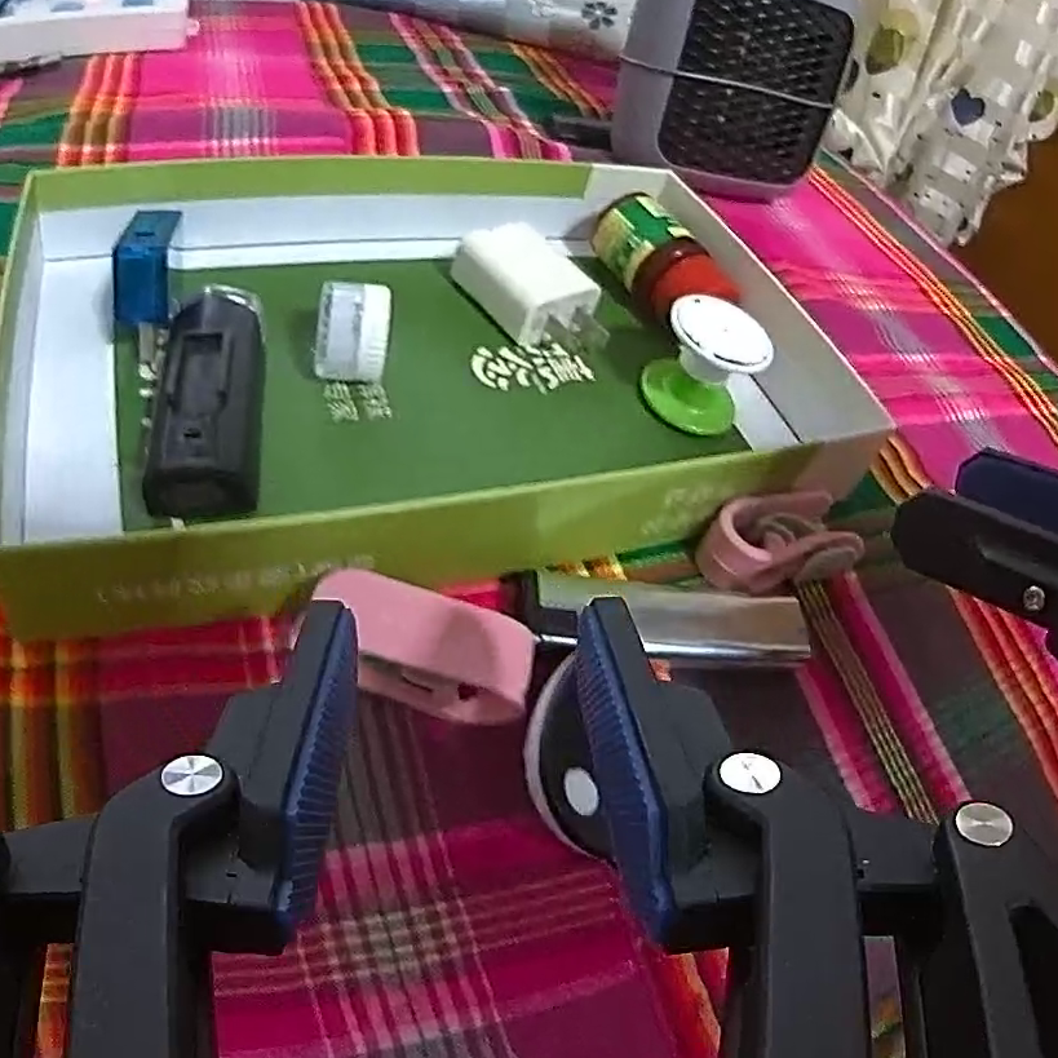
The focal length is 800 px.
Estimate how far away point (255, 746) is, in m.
0.083
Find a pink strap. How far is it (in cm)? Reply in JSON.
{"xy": [775, 534], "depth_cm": 19.9}
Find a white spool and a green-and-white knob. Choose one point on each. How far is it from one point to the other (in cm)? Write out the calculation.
White spool: pixel (355, 327), depth ≈ 21.0 cm
Green-and-white knob: pixel (702, 363), depth ≈ 23.0 cm
Difference across the image ≈ 10.0 cm
Depth difference = 23.0 - 21.0 = 2.0 cm
Total distance = √(difference across the image² + depth difference²) = √(10.0² + 2.0²) = 10.2 cm
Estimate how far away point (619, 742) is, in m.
0.088
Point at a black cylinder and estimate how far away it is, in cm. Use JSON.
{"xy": [204, 406], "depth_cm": 18.1}
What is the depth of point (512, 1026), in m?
0.116
